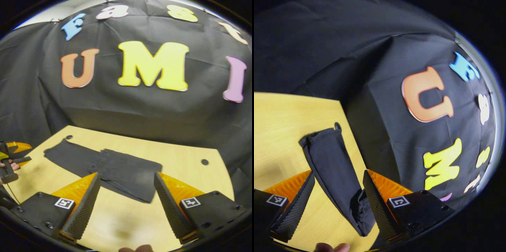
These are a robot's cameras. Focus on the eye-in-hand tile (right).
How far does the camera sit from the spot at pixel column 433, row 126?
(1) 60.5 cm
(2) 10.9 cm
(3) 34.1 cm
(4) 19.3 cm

(1) 60.5 cm

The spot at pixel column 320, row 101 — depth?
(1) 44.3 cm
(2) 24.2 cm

(1) 44.3 cm

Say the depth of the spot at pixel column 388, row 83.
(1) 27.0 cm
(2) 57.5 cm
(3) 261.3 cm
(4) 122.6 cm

(2) 57.5 cm

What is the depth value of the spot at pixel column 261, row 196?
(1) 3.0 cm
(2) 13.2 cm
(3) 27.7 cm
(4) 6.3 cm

(1) 3.0 cm

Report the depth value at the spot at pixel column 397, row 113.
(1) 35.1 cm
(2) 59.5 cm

(2) 59.5 cm

